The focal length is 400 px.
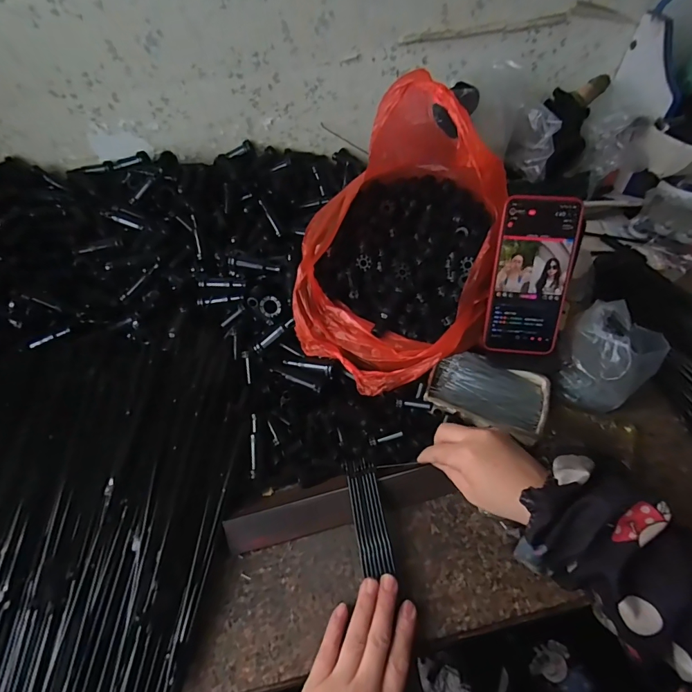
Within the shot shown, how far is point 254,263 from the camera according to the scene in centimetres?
50.6

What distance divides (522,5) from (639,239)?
1.263 feet

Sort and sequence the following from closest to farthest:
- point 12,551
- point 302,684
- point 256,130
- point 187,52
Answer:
point 302,684
point 12,551
point 187,52
point 256,130

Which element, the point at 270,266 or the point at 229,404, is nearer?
the point at 229,404

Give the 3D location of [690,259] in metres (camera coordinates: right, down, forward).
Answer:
(0.515, -0.130, 0.604)

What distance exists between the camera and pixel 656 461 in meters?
0.427

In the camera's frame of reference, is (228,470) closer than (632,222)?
Yes

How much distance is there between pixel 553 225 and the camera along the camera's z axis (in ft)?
1.340

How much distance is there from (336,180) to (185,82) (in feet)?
0.806

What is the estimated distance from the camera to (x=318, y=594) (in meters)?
0.366

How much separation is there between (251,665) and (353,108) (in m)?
0.705

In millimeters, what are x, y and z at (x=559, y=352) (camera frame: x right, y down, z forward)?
(240, 7, 453)

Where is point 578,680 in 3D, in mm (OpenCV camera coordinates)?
(258, 371, 447)

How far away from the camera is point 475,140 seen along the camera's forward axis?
1.266 ft

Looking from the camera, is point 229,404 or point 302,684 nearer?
point 302,684

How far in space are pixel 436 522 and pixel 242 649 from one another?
8.06 inches

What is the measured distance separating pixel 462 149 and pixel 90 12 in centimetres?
48.2

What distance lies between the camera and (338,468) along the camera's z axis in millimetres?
420

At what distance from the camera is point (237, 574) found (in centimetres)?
37.7

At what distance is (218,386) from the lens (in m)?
0.457

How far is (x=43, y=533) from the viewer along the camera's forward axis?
14.52 inches

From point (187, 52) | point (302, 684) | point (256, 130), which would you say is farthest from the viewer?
point (256, 130)

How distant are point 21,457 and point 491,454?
18.01 inches
